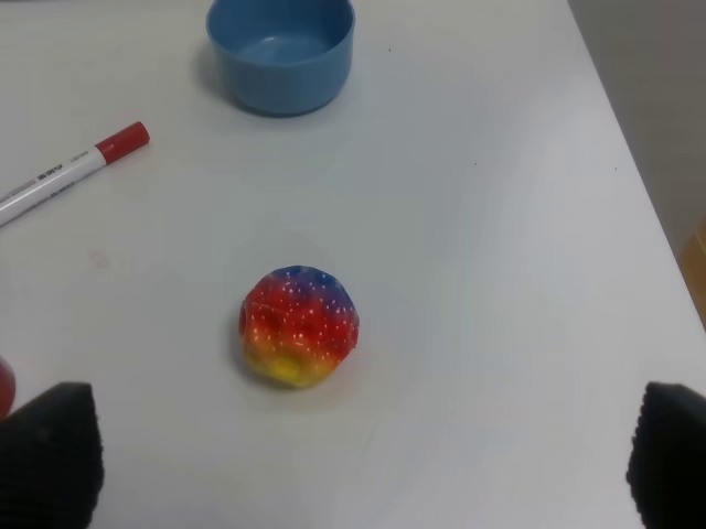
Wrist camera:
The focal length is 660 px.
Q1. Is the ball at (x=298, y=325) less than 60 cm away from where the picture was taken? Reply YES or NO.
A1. YES

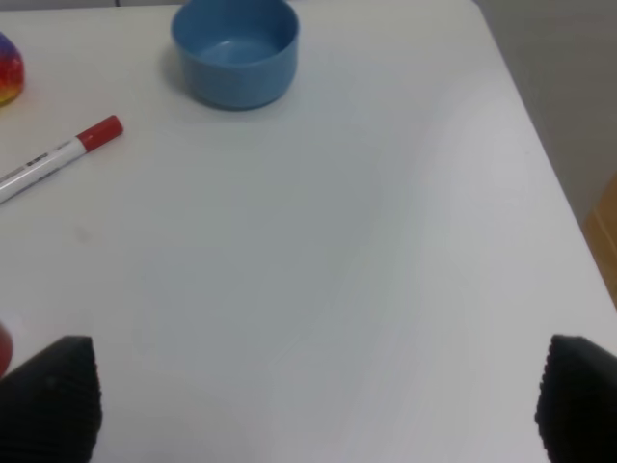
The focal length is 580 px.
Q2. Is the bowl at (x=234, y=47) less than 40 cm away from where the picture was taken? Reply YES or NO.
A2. NO

